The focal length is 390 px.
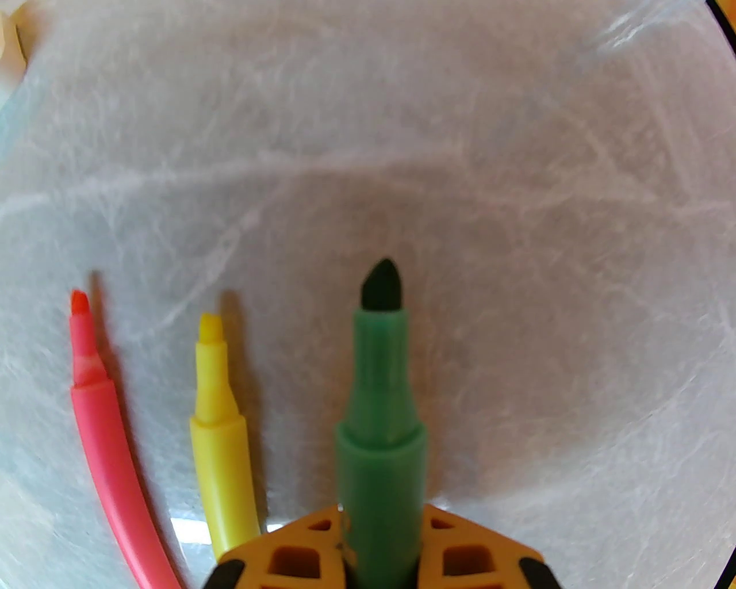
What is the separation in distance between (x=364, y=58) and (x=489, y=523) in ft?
0.475

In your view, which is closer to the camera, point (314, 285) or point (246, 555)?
point (246, 555)

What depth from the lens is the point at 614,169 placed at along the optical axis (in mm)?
101

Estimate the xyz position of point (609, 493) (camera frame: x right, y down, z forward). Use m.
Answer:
(0.088, 0.065, 0.110)

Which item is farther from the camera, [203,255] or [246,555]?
[203,255]

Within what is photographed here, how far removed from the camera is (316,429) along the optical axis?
9.7 cm

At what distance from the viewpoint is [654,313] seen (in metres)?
0.106

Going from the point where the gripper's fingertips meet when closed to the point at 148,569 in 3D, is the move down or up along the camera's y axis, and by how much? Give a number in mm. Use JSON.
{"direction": "down", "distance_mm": 30}

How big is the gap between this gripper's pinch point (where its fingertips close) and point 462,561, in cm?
2.7

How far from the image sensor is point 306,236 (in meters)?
0.094

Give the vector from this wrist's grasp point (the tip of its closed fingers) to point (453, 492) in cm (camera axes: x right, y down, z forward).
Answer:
(2.2, 0.2, 1.3)

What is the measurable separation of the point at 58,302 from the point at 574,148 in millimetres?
167

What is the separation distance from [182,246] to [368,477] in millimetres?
74

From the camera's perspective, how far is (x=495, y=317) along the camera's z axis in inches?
3.93

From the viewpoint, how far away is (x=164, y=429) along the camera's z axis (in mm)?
93

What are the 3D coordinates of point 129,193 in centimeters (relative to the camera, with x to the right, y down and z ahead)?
(-6.8, -3.4, 8.8)

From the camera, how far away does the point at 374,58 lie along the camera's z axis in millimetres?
91

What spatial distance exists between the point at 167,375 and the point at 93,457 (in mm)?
35

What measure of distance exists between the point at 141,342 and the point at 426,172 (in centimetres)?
8.9

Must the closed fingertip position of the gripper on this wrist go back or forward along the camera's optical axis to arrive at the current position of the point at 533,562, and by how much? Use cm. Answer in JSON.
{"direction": "back", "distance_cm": 3.1}

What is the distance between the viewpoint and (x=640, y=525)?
115 millimetres

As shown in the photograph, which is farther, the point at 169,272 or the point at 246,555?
the point at 169,272

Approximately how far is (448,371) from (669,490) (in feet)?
0.423

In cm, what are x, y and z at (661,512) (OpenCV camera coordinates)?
(13.2, 8.9, 11.6)

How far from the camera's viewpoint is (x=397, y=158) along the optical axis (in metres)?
0.094
